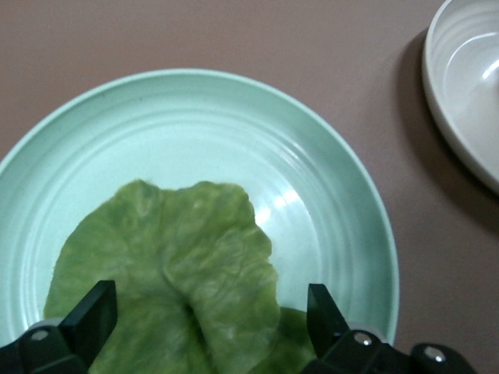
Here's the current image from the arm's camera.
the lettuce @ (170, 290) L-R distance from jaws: left: 1.9 cm
